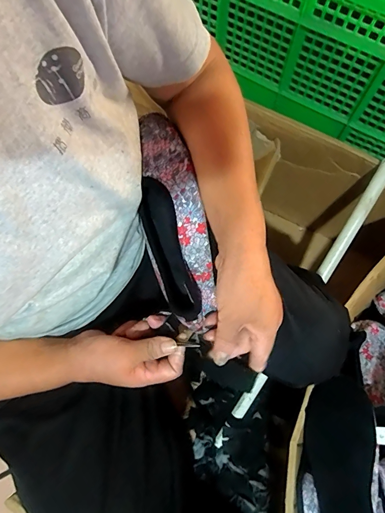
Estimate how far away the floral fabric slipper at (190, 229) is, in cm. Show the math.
Edge pixels: (152, 112), (201, 328)
True size parallel to the image plane ≈ 25.4 cm
Size in the image = √((201 − 152)² + (328 − 112)²) = 221 px
Focal length ≈ 340 px
Distance from the camera = focal length × true size / size in the image = 340 × 25.4 / 221 = 39.1 cm
